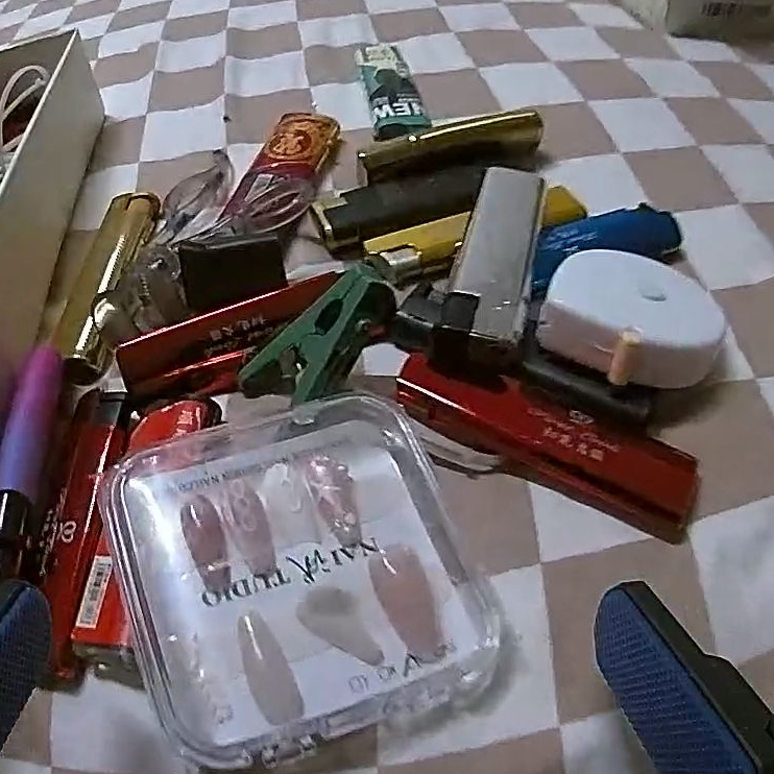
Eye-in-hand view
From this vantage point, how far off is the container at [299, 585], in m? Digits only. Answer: 0.136
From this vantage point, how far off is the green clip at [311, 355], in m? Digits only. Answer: 0.159
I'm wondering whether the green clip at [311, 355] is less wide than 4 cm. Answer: yes
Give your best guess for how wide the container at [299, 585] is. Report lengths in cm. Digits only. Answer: 7.3
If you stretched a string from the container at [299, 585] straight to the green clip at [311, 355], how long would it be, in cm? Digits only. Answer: 5.6
